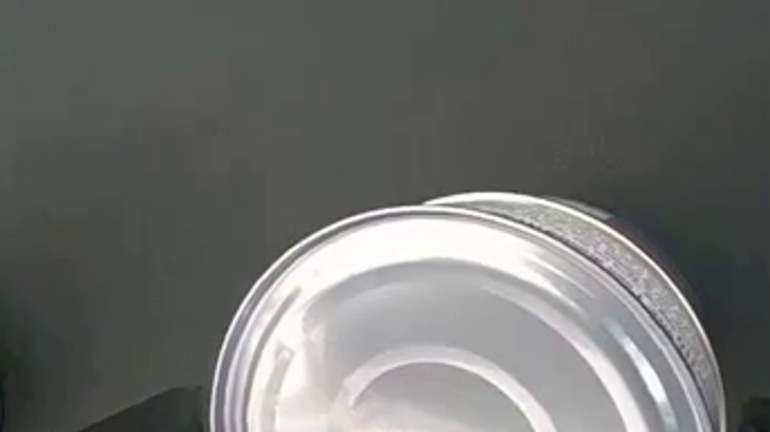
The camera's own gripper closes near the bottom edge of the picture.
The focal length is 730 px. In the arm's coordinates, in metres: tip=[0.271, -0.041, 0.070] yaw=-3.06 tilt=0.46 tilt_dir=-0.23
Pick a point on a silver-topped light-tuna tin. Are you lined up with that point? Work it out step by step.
Silver-topped light-tuna tin: at (466, 399)
Where the gripper would land: (478, 415)
Error right in the picture ≈ -0.002 m
Error up in the picture ≈ 0.002 m
Picture right, in the arm's axes = (cos(yaw), sin(yaw)) = (cos(-3.06), sin(-3.06)) = (-0.997, -0.082)
Picture up, in the arm's axes = (-sin(yaw), cos(yaw)) = (0.082, -0.997)
Move = error right * picture right + error up * picture up = -0.002 * (-0.997, -0.082) + 0.002 * (0.082, -0.997) = (0.002, -0.002) m
New position = tip + move = (0.271, -0.041) + (0.002, -0.002) = (0.273, -0.043) m
Distance to move = sqrt(0.002^2 + (-0.002)^2) = 0.003 m
Lined up (within 0.02 m)? 0.003 < 0.02, so yes
